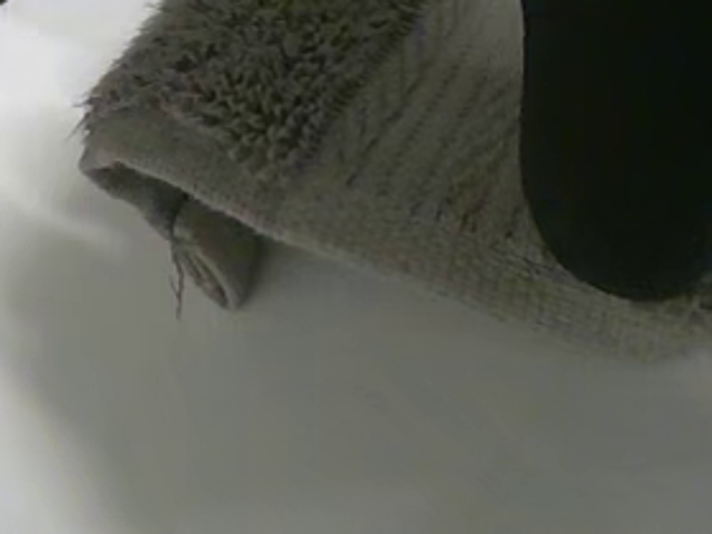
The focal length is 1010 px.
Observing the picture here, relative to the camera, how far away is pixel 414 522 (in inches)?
8.32

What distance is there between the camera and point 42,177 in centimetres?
30.8

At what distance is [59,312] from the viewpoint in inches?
10.85

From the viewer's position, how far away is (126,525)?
0.763ft

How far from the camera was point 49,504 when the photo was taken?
0.795 ft

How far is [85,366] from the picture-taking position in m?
0.26

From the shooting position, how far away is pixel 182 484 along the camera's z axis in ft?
0.77

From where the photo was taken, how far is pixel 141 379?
254mm

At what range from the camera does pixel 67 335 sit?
27.0 centimetres
